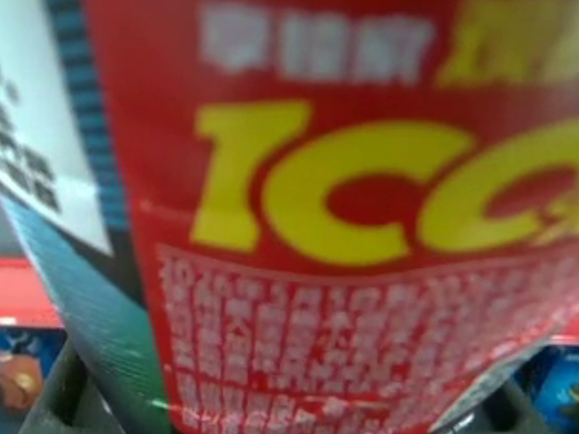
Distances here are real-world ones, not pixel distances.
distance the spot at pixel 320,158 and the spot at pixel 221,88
7 mm
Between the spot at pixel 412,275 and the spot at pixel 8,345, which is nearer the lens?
the spot at pixel 412,275
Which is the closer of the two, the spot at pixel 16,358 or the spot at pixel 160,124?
the spot at pixel 160,124
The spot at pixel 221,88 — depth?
33 mm
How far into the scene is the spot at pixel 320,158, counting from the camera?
35 mm
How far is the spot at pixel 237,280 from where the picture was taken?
42 mm
